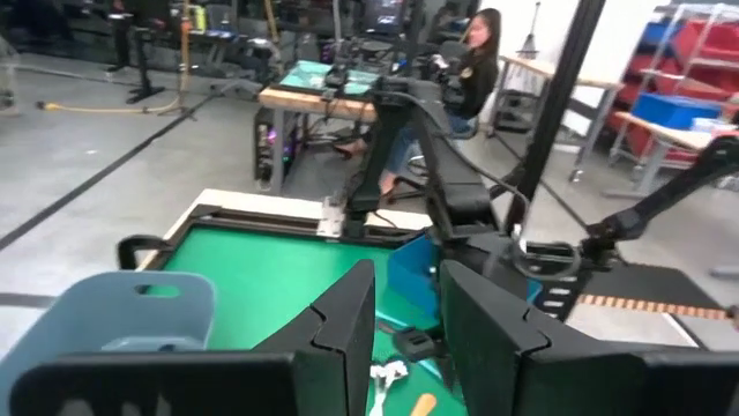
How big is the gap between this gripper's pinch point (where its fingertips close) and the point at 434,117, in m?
0.451

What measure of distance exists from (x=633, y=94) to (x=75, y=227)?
5.214m

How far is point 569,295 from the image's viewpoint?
0.932m

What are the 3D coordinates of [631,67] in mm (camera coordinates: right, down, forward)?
(2917, -1628, 4188)

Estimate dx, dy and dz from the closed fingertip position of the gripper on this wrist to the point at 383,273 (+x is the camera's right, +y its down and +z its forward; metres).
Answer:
(0.012, 0.111, 0.680)

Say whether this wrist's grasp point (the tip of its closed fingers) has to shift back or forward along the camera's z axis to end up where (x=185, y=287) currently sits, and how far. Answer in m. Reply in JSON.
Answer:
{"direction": "forward", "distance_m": 0.426}

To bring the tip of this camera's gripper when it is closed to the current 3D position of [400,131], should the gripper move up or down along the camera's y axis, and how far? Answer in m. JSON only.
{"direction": "up", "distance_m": 0.161}

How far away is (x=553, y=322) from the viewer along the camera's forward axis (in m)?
0.068

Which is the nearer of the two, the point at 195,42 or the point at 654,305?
the point at 654,305

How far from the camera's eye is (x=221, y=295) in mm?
667

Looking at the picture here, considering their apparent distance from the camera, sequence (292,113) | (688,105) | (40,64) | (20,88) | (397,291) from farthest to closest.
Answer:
(40,64) → (20,88) → (688,105) → (292,113) → (397,291)

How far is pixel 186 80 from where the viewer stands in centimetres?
443.6

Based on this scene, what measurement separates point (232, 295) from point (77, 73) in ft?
17.110

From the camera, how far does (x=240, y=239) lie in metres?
0.815

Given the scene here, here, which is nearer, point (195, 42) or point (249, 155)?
point (249, 155)

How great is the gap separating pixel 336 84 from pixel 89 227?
1.573 m

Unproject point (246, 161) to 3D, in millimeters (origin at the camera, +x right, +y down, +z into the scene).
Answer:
(-1048, -415, 3086)

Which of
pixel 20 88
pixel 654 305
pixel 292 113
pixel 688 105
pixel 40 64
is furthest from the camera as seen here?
pixel 40 64

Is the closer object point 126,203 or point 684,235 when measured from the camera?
point 126,203

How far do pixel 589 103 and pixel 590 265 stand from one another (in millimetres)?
3571

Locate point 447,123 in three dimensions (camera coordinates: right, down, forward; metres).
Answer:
(0.103, -0.123, 0.522)

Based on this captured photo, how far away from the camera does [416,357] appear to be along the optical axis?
1.453 feet

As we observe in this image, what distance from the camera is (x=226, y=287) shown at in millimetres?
686

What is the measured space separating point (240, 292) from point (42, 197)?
2.338 metres

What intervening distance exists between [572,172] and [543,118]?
12.438 ft

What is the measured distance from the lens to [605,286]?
7.350ft

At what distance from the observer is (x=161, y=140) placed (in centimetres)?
317.8
